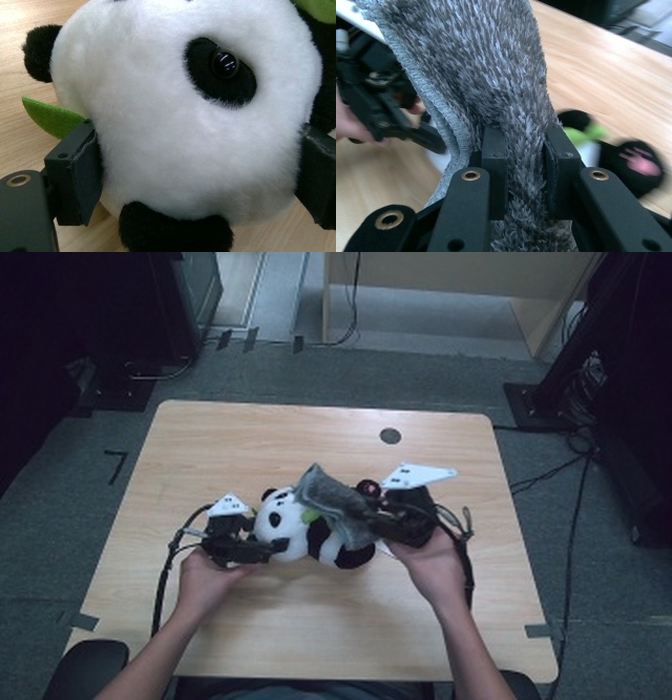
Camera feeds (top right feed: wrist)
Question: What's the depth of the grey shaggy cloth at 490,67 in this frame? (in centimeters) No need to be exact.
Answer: 9 centimeters

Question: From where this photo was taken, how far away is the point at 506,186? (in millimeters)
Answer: 80 millimeters

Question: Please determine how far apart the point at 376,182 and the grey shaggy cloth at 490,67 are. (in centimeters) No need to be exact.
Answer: 29 centimeters

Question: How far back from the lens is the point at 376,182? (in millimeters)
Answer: 300 millimeters

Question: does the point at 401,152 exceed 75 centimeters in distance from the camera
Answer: No

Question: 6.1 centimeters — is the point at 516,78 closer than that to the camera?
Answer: No

